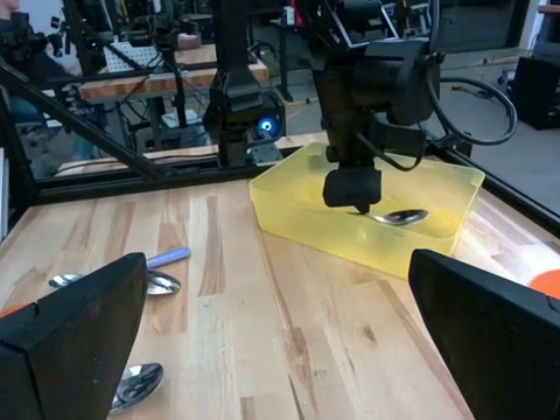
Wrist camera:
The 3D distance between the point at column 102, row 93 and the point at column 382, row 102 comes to 147.5 centimeters.
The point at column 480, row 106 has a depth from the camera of 371.3 centimeters.
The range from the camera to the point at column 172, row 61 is 159.5 centimeters.
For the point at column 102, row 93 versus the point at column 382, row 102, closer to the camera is the point at column 382, row 102.
